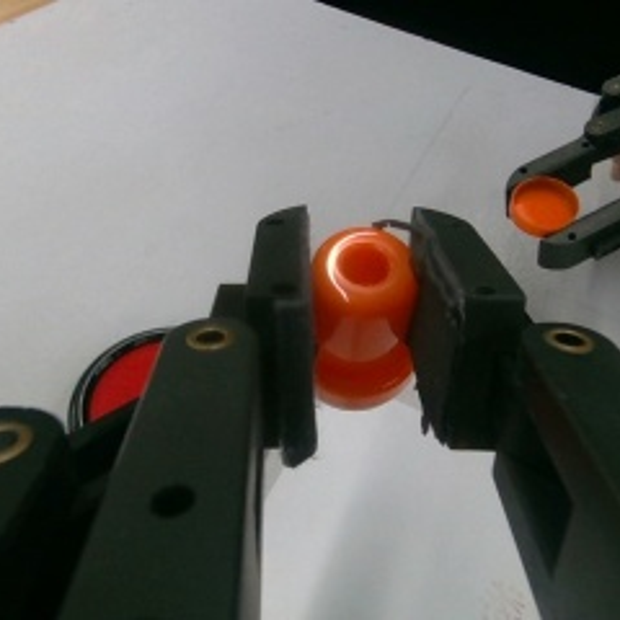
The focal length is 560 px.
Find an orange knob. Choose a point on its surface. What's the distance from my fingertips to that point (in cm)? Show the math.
Where the fingertips would meet: at (345, 285), depth ≈ 10.8 cm
Orange knob: at (362, 277), depth ≈ 10.0 cm
Forward = object depth − fingertip depth = 10.0 − 10.8 = -0.8 cm
Right of the fingertips ≈ 0.3 cm
Down from the fingertips ≈ -0.1 cm
Straight-line distance = √(forward² + right² + down²) = √((-0.8)² + 0.3² + (-0.1)²) = 0.9 cm
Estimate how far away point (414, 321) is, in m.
0.099
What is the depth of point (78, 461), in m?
0.066
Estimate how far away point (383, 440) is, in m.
0.214
